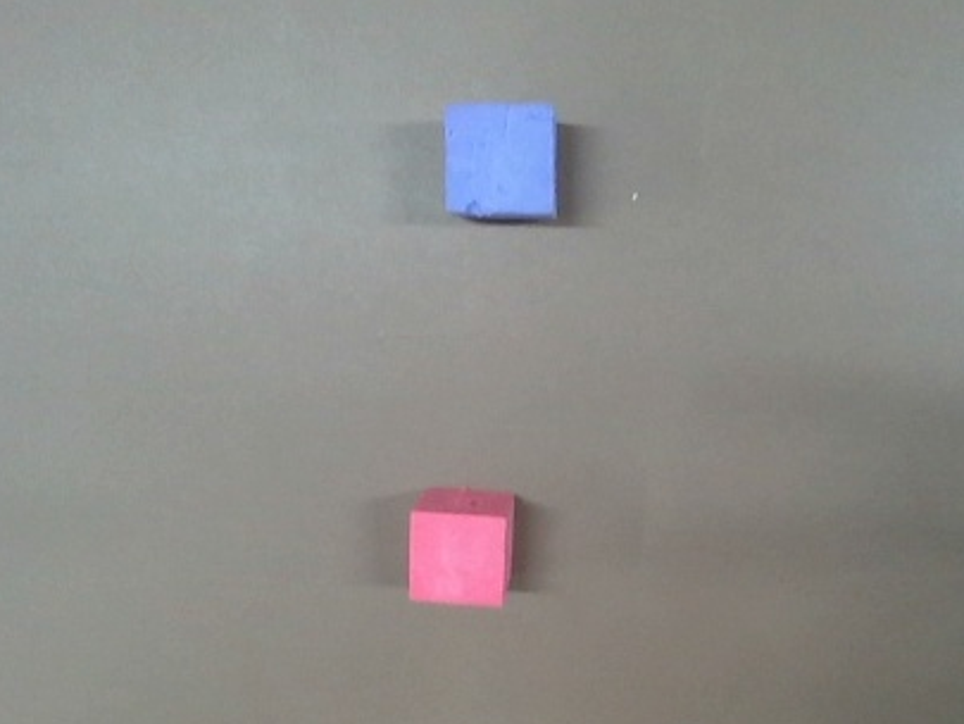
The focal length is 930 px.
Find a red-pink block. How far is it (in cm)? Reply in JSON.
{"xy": [460, 527], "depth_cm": 57.1}
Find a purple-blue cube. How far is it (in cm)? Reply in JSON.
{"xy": [503, 141], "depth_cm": 51.7}
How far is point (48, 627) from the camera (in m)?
0.661
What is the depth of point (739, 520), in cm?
62.4
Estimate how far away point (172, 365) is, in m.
0.612
